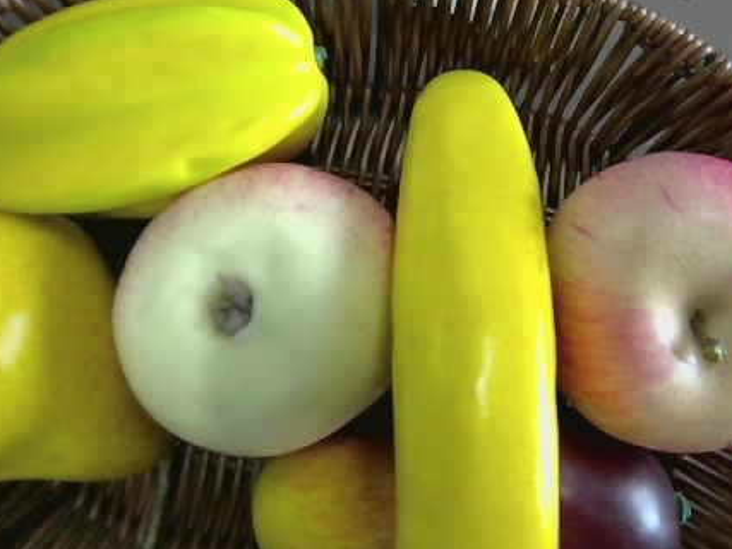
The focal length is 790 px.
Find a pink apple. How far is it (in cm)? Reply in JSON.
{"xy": [690, 275], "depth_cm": 19.8}
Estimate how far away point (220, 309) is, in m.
0.193
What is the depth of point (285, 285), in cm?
19.4
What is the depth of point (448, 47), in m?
0.262
